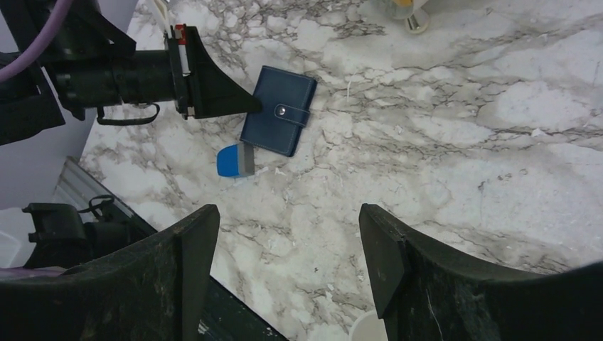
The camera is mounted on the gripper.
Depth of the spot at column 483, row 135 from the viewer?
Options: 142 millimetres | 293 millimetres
293 millimetres
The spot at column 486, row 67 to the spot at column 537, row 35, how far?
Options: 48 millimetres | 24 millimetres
48 millimetres
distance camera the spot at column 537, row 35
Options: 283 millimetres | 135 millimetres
283 millimetres
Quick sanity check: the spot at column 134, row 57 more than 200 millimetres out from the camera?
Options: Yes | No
Yes
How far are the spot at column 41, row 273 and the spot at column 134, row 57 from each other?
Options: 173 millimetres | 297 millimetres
297 millimetres
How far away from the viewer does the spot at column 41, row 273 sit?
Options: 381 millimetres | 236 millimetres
381 millimetres
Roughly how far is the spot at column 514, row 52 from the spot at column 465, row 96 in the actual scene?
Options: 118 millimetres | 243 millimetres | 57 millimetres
57 millimetres
